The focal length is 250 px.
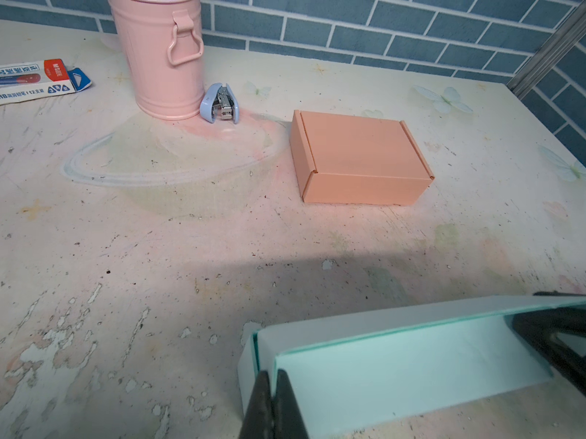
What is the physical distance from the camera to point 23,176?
0.229 m

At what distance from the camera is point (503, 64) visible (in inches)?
25.25

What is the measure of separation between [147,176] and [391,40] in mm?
533

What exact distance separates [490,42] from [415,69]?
147mm

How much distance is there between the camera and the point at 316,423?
9.5 centimetres

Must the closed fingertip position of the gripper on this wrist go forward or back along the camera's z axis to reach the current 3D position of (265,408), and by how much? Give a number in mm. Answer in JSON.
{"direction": "back", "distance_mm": 20}

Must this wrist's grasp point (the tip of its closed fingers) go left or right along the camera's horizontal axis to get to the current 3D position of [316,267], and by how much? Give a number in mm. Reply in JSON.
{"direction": "right", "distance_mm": 32}

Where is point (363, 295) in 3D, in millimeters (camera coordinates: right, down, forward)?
(69, 72, 251)

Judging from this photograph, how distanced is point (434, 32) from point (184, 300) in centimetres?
65.1

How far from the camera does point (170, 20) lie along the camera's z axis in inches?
9.73

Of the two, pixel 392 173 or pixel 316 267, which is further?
pixel 392 173

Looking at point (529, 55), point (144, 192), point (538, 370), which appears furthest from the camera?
point (529, 55)

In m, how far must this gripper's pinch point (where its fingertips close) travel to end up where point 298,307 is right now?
0.139

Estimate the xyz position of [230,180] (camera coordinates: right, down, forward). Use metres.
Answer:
(-0.076, -0.041, 0.288)

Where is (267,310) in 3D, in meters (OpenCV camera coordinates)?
(-0.024, 0.078, 0.217)

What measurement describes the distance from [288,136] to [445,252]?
244 mm

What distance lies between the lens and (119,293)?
7.61 inches

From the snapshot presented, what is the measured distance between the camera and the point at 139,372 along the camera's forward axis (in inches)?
6.60

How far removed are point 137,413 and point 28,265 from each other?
0.497ft

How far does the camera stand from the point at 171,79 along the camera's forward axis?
0.939 ft

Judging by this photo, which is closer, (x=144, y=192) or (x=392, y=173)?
(x=144, y=192)

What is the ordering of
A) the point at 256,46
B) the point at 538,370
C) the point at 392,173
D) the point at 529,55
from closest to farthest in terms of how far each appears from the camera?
the point at 538,370
the point at 392,173
the point at 256,46
the point at 529,55

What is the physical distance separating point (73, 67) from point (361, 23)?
486 millimetres

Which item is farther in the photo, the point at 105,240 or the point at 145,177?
the point at 145,177

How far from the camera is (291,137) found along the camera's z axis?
0.338 metres

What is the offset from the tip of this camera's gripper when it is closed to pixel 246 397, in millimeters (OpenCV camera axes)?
(-19, 44, 52)

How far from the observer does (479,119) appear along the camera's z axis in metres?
0.523
